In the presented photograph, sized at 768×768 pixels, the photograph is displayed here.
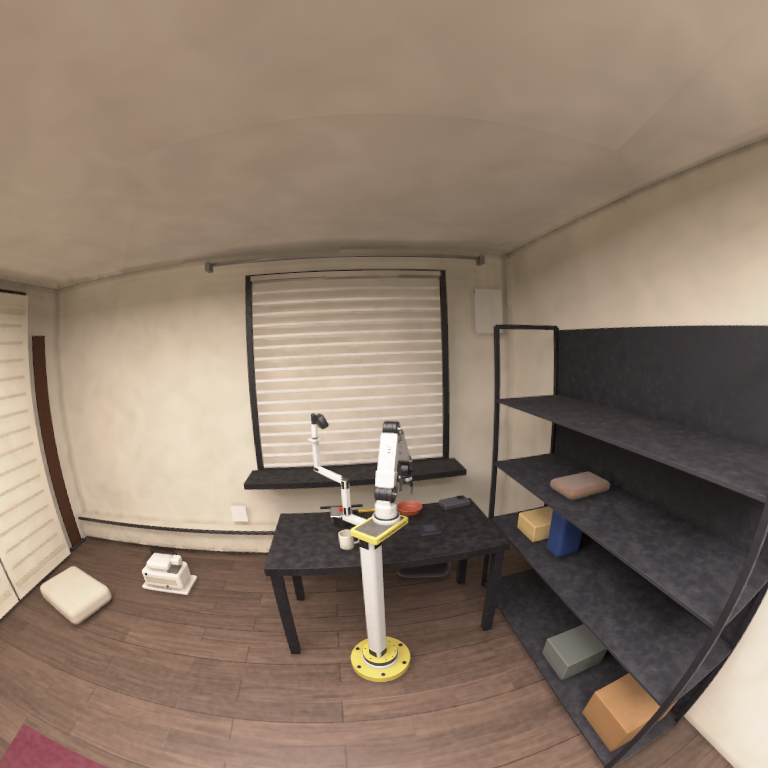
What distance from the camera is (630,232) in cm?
142.3

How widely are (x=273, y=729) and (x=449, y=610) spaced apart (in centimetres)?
145.6

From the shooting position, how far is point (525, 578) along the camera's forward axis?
227.4cm

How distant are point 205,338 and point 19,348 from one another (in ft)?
6.138

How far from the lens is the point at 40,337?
2137 mm

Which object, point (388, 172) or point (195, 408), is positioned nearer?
point (388, 172)

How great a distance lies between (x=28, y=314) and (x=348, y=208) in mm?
3168

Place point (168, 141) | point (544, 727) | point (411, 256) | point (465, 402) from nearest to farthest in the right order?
point (168, 141), point (544, 727), point (411, 256), point (465, 402)

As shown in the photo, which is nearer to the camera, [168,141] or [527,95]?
[527,95]

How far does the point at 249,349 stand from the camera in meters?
2.602

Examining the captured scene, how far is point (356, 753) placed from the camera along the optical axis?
96.0cm

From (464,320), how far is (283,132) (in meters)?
2.265

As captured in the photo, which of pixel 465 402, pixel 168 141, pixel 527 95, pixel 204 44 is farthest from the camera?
pixel 465 402

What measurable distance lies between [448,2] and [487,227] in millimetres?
1884

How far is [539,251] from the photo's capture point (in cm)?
237.4

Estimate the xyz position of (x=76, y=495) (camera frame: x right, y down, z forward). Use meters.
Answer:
(-3.342, 1.212, 2.548)

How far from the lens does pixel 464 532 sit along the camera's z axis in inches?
74.62

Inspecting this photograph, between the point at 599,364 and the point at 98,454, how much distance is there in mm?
4340

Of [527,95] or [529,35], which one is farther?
[527,95]

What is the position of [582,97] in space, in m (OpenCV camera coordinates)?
(0.658, -0.949, 0.724)

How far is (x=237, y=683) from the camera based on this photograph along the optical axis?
4.408 feet

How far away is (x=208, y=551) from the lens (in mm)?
2764

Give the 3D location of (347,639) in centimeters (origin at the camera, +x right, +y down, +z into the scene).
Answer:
(-23.9, 167.6, 182.2)
